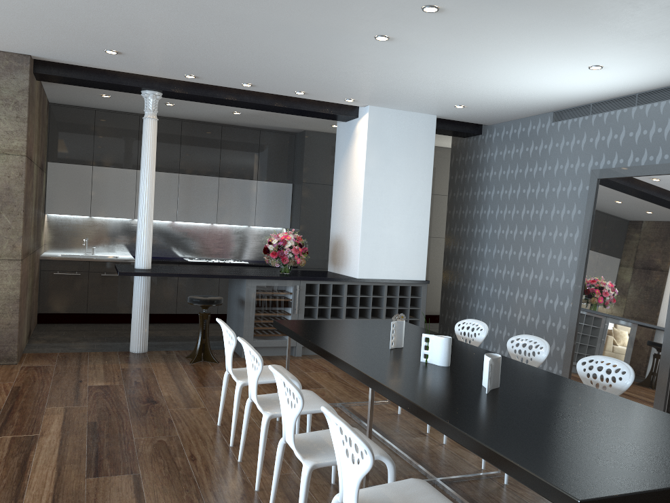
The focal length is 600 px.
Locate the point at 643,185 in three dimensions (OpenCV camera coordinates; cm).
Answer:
(289, -61, 564)

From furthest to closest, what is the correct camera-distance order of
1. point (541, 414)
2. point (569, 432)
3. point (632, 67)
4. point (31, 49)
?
point (31, 49), point (632, 67), point (541, 414), point (569, 432)

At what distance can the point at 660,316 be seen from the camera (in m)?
5.31

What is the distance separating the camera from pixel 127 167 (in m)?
8.68

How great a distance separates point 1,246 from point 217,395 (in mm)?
2592

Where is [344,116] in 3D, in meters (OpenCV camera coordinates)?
(0.12, -1.65, 7.39)

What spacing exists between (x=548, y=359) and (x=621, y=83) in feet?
9.90

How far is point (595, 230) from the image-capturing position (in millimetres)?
6111

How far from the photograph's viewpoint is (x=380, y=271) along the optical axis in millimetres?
7323

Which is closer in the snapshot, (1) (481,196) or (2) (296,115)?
(2) (296,115)

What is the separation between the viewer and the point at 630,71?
5.08 meters

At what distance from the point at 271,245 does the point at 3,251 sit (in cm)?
276

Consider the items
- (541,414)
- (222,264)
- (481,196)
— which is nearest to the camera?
(541,414)

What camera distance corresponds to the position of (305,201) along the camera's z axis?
9293mm

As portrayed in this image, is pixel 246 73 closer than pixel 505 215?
Yes

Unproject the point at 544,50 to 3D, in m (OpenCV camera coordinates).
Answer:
(1.63, -1.56, 4.67)

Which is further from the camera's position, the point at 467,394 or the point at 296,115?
the point at 296,115

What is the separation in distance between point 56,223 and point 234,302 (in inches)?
132

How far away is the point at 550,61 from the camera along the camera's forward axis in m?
4.95

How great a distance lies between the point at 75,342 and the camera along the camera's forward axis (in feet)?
23.0

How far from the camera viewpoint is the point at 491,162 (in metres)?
7.88

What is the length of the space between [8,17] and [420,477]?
4.54 metres

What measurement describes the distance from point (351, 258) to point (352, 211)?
588 mm
